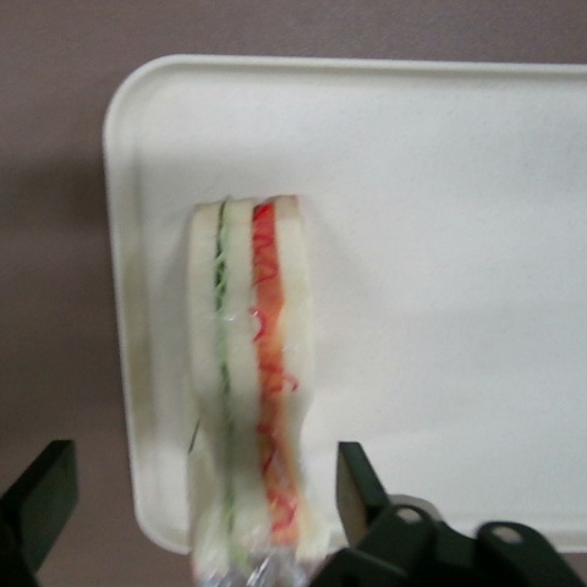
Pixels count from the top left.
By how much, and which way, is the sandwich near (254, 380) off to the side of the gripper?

Right 1.5 centimeters.

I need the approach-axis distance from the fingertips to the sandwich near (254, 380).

~0.6 centimeters.

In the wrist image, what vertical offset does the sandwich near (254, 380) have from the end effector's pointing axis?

Up 2.4 centimeters.

